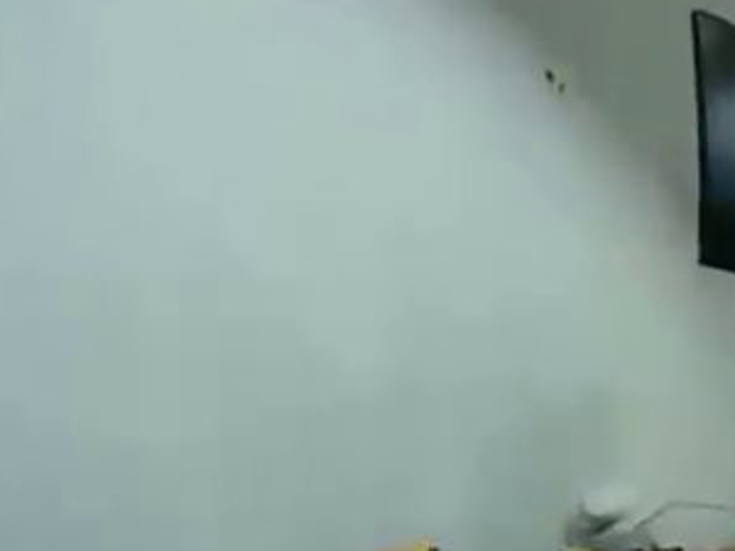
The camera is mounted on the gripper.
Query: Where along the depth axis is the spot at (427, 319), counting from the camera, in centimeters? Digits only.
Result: 93.0
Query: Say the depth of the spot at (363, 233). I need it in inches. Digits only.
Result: 35.7
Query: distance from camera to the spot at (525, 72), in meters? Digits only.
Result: 1.490
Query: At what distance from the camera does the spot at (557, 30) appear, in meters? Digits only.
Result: 1.653
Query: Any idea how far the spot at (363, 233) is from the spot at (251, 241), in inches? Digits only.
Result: 8.7
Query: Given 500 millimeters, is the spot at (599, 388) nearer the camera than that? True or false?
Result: False.
